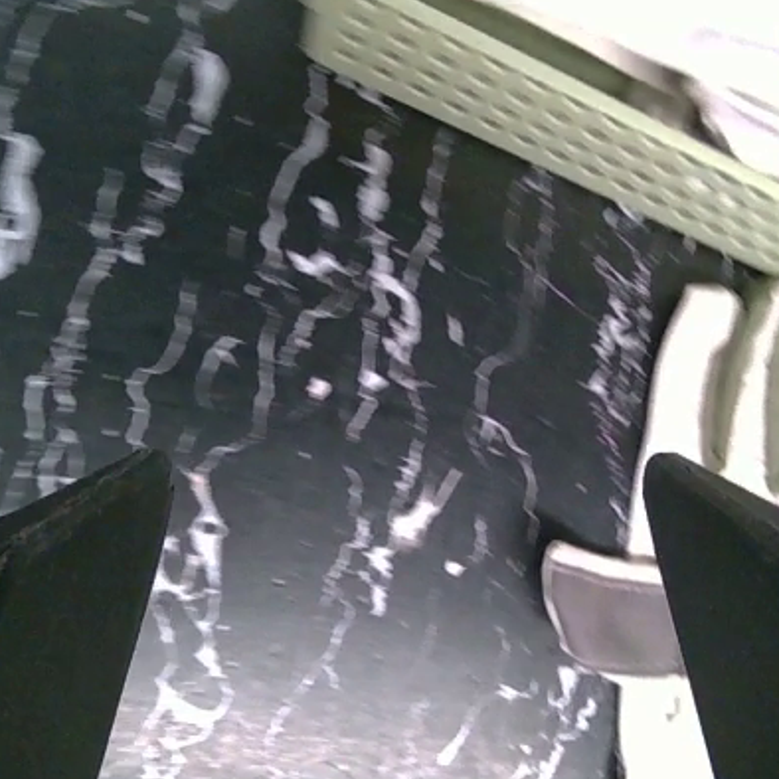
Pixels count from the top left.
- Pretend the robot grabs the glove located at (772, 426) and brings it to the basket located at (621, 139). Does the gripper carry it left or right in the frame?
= left
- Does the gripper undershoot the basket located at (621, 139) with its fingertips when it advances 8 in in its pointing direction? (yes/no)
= No.
